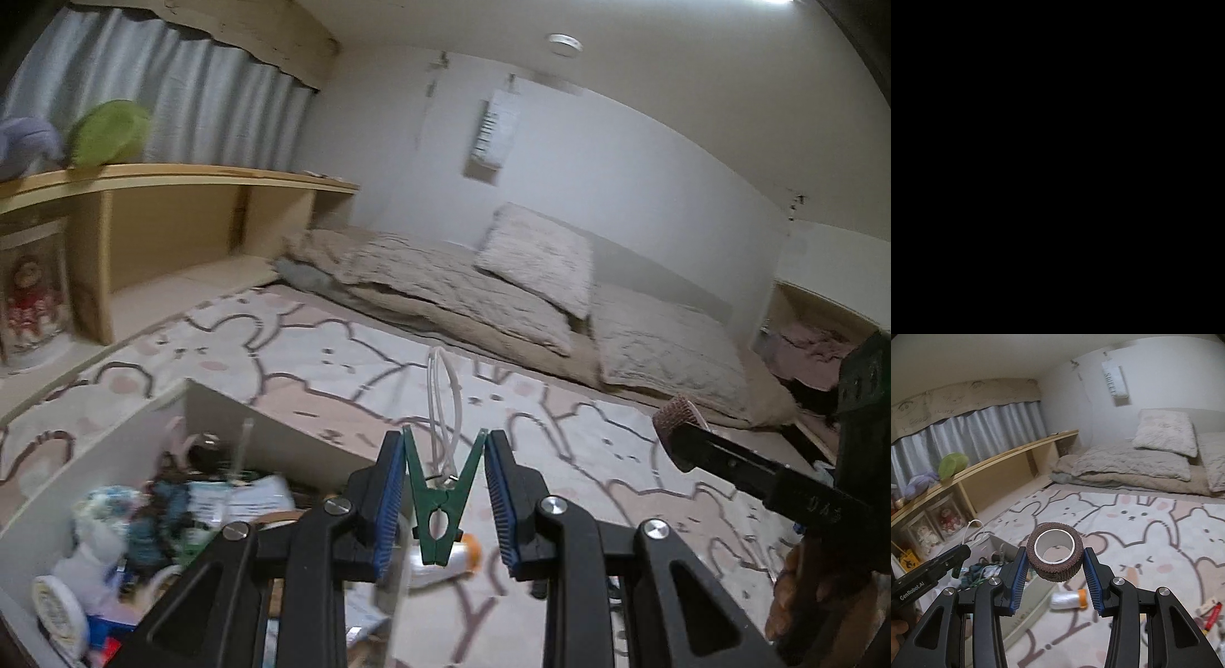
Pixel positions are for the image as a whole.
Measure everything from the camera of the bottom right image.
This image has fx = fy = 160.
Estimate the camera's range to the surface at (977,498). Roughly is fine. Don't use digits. Nine hundred twenty-eight millimetres.
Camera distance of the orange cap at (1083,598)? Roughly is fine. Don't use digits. Two hundred eighty-eight millimetres.
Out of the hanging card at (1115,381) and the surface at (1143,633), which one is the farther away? The hanging card at (1115,381).
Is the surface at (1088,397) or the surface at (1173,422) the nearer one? The surface at (1173,422).
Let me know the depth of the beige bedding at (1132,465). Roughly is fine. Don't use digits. Seven hundred thirty-four millimetres.
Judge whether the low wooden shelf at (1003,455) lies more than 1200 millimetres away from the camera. No.
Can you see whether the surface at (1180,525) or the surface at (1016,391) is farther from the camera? The surface at (1016,391).
